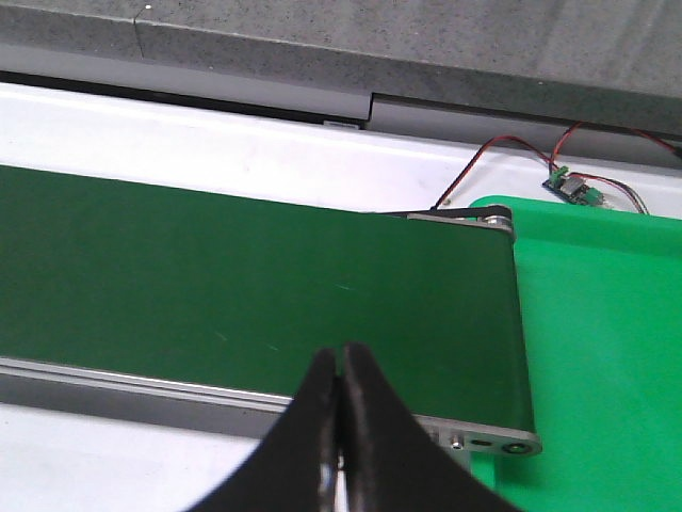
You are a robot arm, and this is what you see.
the surface at [85, 312]/the surface at [421, 114] farther from lens: surface at [421, 114]
the surface at [250, 45] camera depth (inches): 19.1
the surface at [482, 70] distance to camera (inches): 18.7
